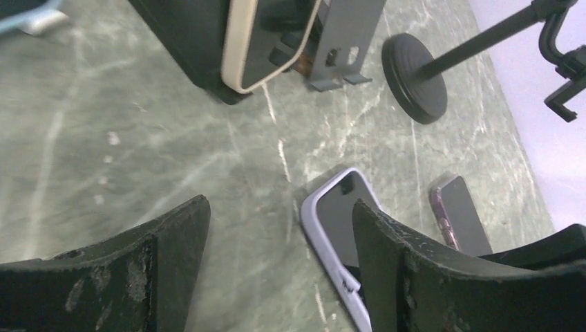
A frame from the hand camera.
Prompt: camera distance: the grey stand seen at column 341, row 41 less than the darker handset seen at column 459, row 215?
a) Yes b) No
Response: a)

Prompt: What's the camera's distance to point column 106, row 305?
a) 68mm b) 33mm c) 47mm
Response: a)

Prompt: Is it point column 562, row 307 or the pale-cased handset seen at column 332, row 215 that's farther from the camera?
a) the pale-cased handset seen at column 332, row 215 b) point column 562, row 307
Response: a)

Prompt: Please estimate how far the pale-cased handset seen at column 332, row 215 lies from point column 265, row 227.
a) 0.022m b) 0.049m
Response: b)

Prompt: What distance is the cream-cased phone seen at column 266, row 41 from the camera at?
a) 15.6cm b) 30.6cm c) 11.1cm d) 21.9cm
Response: a)

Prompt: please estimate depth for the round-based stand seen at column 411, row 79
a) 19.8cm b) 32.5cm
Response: b)

